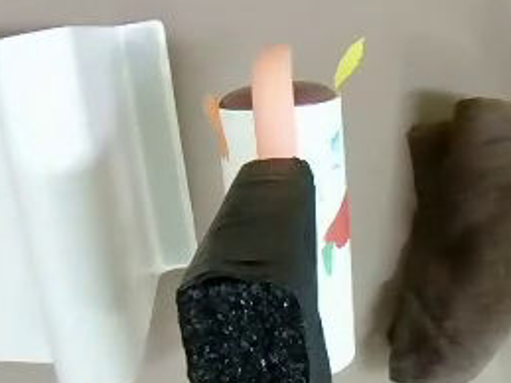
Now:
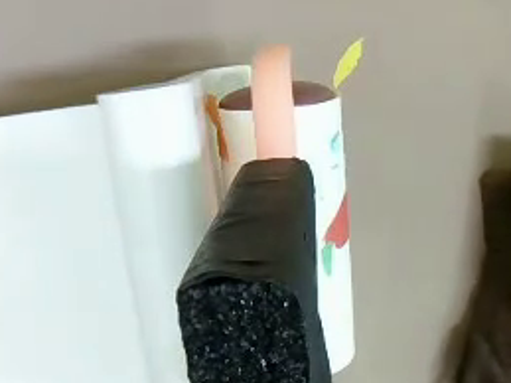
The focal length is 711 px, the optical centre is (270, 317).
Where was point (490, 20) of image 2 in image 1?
out of view
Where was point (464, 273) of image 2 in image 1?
[394, 229]
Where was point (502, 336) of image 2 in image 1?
[432, 291]
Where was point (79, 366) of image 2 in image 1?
out of view
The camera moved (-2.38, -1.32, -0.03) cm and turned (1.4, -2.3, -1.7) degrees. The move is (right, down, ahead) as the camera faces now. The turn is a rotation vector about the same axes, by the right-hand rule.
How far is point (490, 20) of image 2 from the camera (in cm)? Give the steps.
Same point in image 1: out of view, so can't triangulate
Depth ≈ 37.2 cm
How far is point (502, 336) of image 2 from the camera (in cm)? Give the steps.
Same point in image 1: (432, 291)
Lens distortion: too large to triangulate
Depth ≈ 39.1 cm
